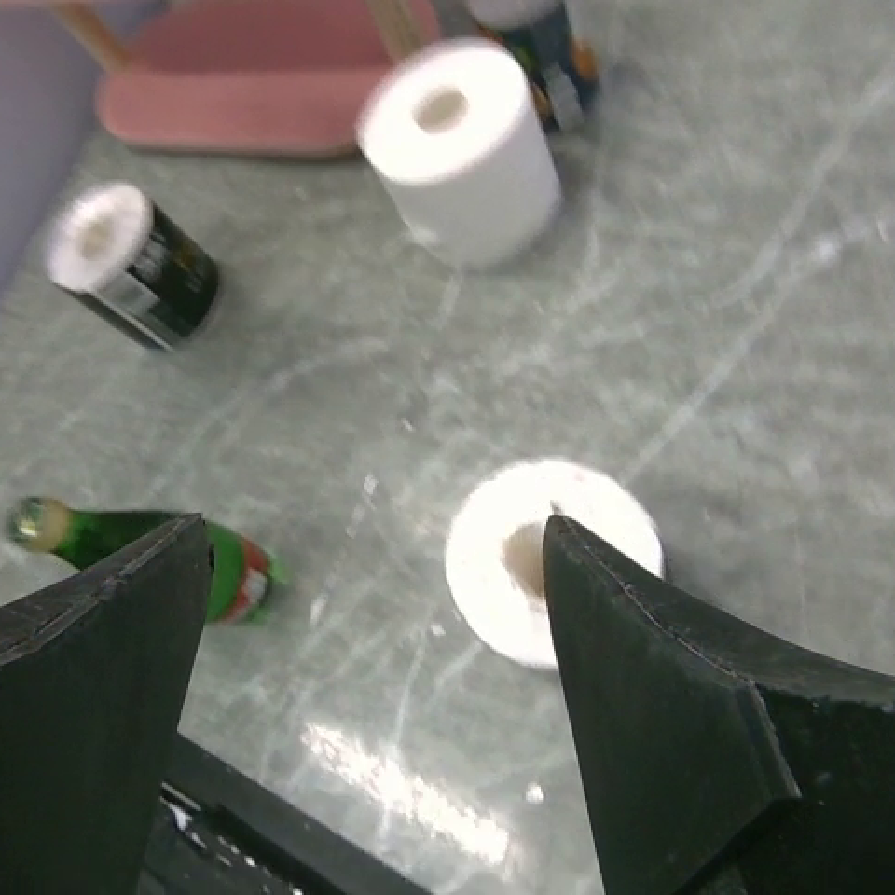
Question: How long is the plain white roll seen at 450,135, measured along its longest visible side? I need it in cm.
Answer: Estimated 14.9 centimetres.

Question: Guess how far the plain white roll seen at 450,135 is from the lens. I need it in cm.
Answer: About 45.9 centimetres.

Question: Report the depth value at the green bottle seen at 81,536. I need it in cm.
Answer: It's about 39.0 centimetres away.

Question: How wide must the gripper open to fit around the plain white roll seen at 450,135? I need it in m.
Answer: Around 0.105 metres, I'd say.

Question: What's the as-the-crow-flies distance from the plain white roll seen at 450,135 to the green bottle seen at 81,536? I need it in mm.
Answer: 323 millimetres

